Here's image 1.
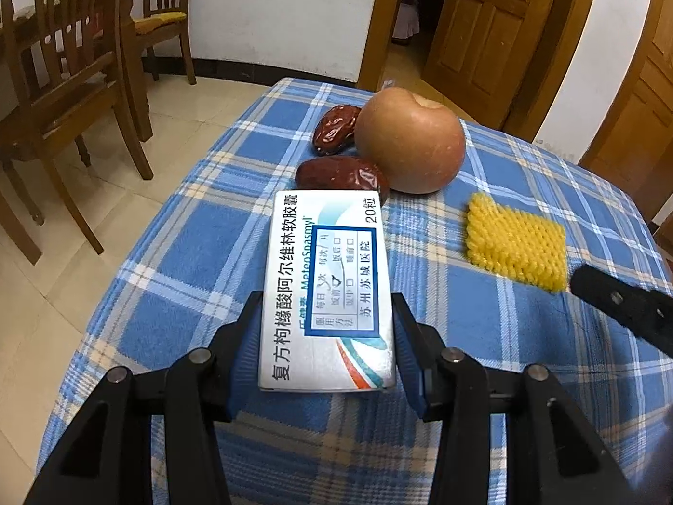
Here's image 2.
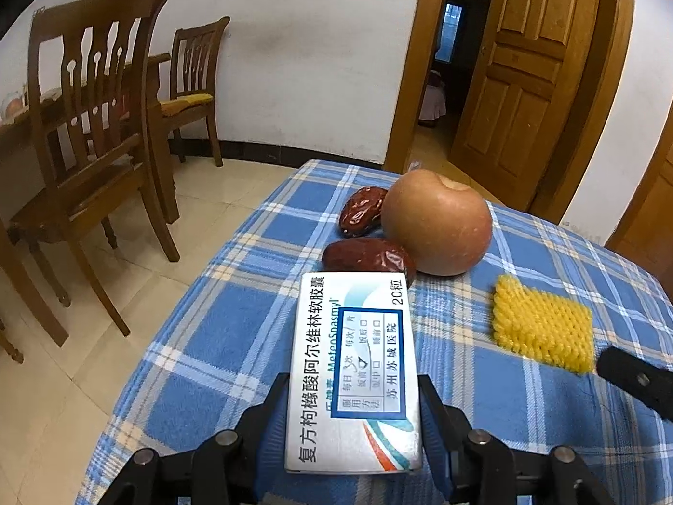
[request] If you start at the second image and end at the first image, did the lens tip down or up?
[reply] down
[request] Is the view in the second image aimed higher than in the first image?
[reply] yes
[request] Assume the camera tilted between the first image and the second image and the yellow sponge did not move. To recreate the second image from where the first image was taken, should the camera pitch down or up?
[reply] up
